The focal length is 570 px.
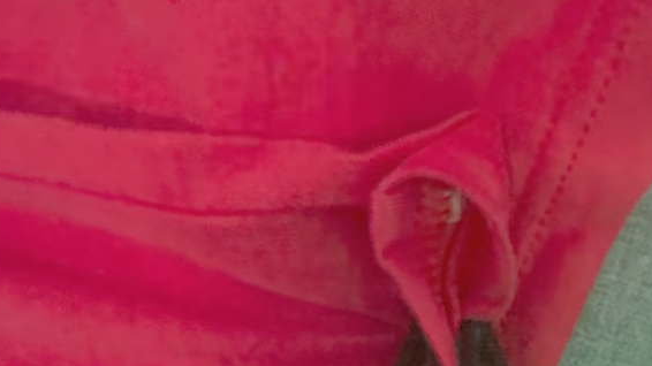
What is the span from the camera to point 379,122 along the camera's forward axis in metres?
0.095

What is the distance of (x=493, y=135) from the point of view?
0.086m

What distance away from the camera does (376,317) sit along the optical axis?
0.092 meters

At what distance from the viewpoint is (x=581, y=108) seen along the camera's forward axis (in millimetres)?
83

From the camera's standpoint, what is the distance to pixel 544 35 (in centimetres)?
8.8

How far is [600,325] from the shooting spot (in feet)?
0.280

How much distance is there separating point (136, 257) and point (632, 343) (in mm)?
86

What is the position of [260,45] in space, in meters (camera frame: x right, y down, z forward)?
(-0.010, -0.023, 0.102)

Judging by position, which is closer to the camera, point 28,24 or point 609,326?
point 609,326

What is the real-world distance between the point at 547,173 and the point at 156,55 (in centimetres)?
7.0

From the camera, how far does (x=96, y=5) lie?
11.2cm

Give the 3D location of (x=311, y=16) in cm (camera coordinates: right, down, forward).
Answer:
(-0.2, -2.8, 10.0)

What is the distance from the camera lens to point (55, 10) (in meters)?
0.115

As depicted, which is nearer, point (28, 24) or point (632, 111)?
point (632, 111)

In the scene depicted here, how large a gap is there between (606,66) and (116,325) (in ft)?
0.303

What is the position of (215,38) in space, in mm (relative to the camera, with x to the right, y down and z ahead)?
(-18, -24, 105)

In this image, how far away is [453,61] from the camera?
92 millimetres

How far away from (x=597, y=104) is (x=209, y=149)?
0.063 metres

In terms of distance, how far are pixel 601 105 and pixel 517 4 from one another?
2.1 centimetres

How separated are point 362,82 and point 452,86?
0.049ft
